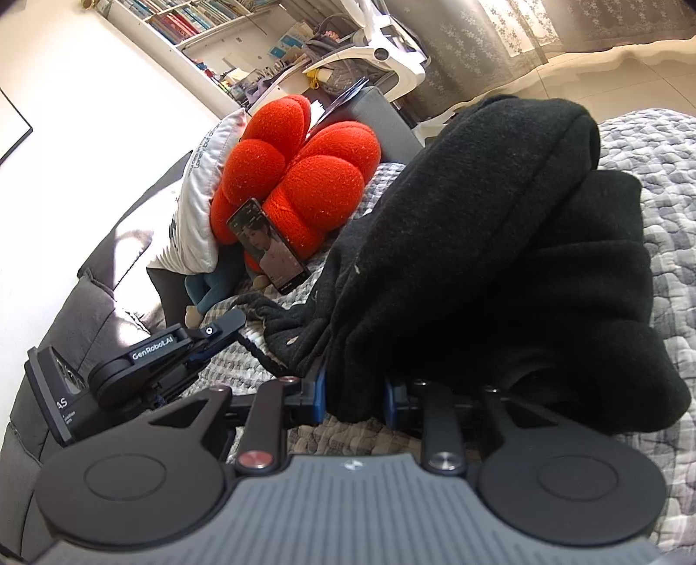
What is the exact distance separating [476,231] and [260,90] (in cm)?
142.3

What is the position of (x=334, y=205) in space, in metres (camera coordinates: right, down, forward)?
(-0.026, -0.132, 0.503)

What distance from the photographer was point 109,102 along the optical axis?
0.91m

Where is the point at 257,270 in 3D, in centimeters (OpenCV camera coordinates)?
(-19.2, -3.7, 64.5)

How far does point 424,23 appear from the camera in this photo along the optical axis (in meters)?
1.28

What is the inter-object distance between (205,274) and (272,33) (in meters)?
1.83

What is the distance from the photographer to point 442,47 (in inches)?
54.07

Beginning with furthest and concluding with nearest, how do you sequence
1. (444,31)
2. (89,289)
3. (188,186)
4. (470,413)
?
(444,31)
(89,289)
(188,186)
(470,413)

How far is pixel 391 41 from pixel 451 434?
4.503 ft

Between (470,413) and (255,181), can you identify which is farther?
(255,181)

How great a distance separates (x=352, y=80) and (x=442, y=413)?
4.569ft

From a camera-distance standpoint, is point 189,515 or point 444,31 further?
point 444,31

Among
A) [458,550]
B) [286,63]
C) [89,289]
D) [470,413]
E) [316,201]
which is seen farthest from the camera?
[286,63]

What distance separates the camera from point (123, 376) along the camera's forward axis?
0.539 ft

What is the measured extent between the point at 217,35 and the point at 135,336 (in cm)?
162.3

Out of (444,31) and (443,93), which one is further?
(443,93)

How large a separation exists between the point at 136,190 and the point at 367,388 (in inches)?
49.48

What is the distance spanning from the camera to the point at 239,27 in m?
1.38

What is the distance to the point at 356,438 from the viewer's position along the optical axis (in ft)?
0.83

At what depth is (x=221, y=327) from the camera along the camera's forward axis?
0.866 feet

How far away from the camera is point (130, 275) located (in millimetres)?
793

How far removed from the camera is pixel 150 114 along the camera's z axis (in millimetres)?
1043

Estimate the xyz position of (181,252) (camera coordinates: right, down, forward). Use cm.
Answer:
(-38.6, -8.2, 66.5)
